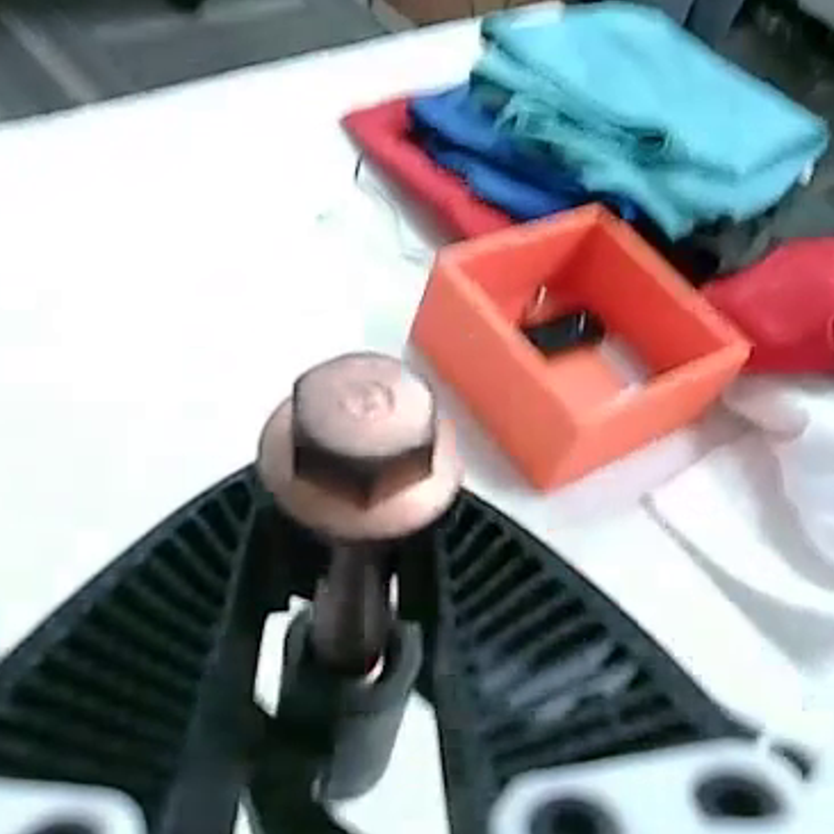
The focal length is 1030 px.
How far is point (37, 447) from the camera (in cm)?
37.8
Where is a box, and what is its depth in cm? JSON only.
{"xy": [566, 413], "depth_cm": 38.7}
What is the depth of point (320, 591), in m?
0.123
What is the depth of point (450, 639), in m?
0.097
